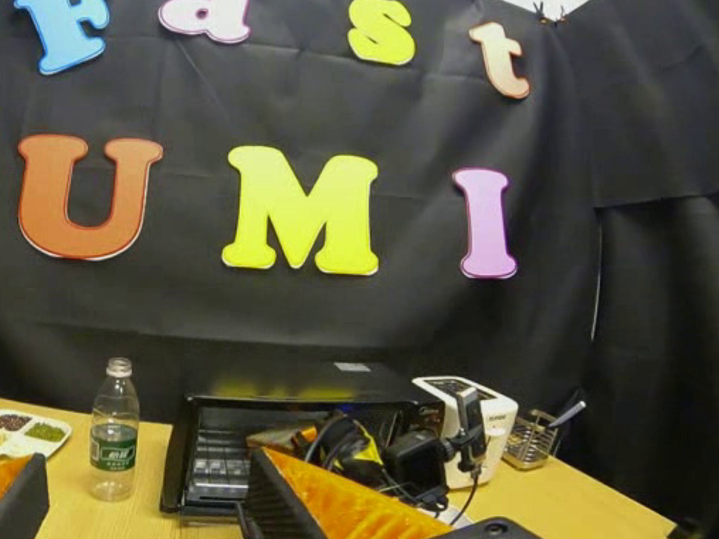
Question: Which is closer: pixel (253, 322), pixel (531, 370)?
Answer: pixel (253, 322)

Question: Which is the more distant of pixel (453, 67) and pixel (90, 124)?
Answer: pixel (453, 67)

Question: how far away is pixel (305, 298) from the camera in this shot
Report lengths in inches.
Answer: 36.9 inches

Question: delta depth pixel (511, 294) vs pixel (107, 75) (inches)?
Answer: 11.6 inches

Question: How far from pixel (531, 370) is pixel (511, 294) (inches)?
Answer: 9.1 inches

